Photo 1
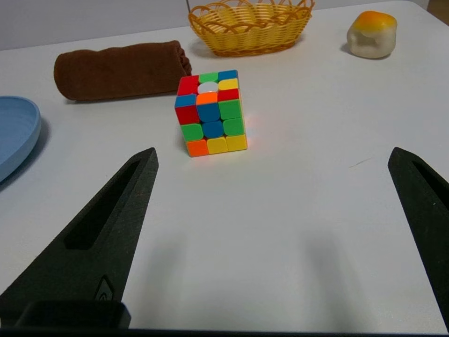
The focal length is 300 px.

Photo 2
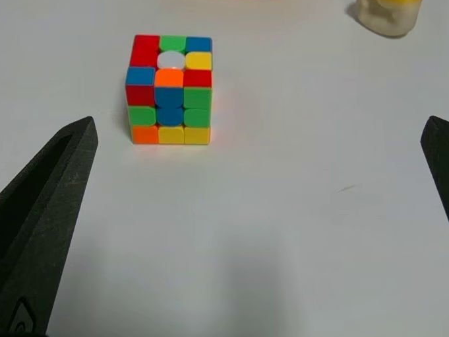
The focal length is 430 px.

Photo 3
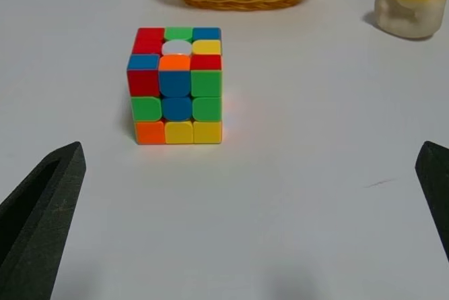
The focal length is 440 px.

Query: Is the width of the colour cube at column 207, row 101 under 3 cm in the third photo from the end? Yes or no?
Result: No.
